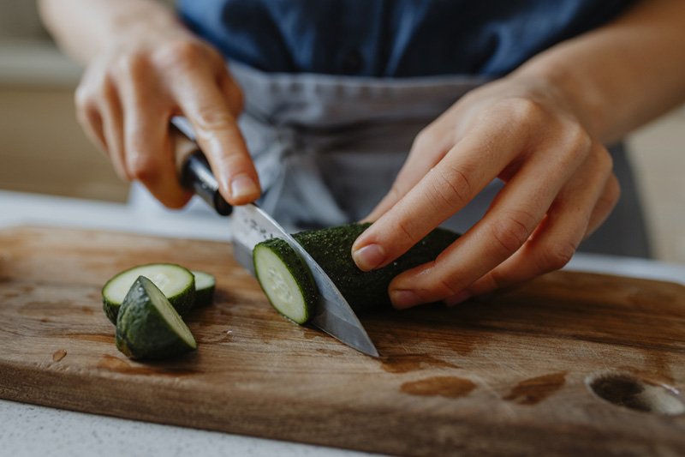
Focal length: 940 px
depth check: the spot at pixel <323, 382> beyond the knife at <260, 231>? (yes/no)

No.

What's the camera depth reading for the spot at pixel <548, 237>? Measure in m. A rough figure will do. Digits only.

0.52

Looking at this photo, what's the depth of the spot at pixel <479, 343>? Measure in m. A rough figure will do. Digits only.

0.50

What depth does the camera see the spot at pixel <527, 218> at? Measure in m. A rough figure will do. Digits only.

0.50

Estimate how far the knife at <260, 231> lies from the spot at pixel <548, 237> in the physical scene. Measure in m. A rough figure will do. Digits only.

0.17

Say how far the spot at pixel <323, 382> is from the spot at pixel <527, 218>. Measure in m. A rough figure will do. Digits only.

0.14

